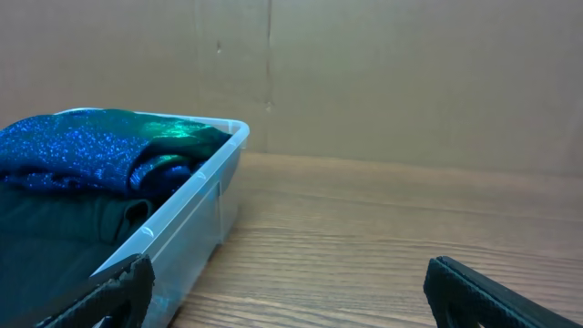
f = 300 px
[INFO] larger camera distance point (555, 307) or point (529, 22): Point (529, 22)
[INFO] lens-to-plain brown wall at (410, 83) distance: 22.4 inches
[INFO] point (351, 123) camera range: 24.1 inches
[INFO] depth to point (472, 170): 23.7 inches
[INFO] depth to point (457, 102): 22.6 inches
